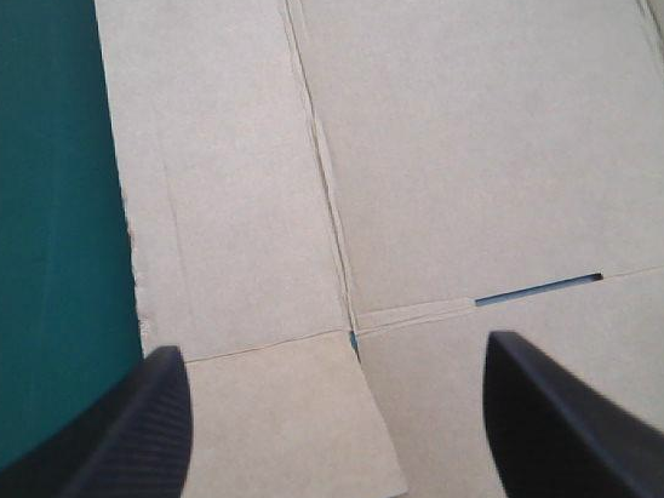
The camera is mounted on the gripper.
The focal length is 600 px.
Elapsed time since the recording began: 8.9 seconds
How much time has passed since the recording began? 8.9 seconds have passed since the recording began.
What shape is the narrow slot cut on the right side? A long, thin strip
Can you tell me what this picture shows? A flattened piece of plain cardboard with creases and a narrow slot lies on a dark teal surface, with two dark, blurry gripper fingers at the bottom.
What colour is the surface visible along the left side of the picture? Dark teal green
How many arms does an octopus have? An octopus has eight arms.
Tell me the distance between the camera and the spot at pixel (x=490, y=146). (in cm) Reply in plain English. It's roughly 31.0 cm from the lens.
